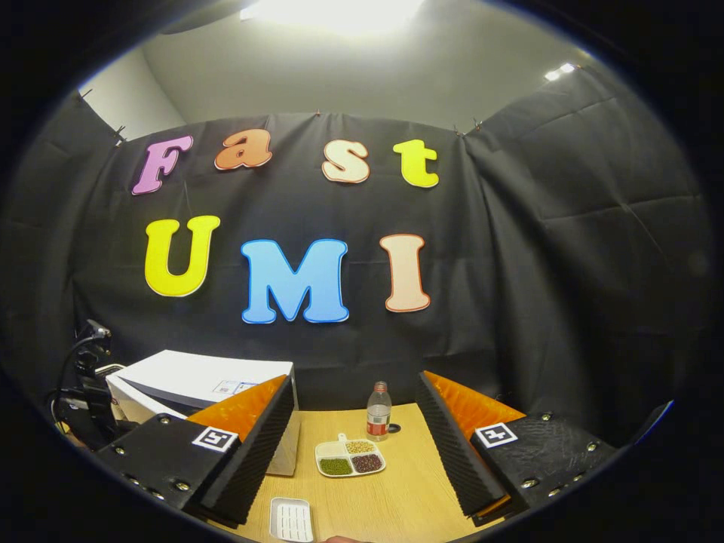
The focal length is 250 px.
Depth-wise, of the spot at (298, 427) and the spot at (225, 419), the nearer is the spot at (225, 419).
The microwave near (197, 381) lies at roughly 38.7 centimeters from the camera.
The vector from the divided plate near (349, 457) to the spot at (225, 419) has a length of 54.0 centimeters.
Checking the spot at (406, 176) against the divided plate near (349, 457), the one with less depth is the divided plate near (349, 457).
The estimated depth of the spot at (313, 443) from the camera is 47.6 centimeters.
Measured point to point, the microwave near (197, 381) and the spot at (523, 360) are 98.7 centimeters apart.
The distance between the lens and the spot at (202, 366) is 47.0 centimeters.
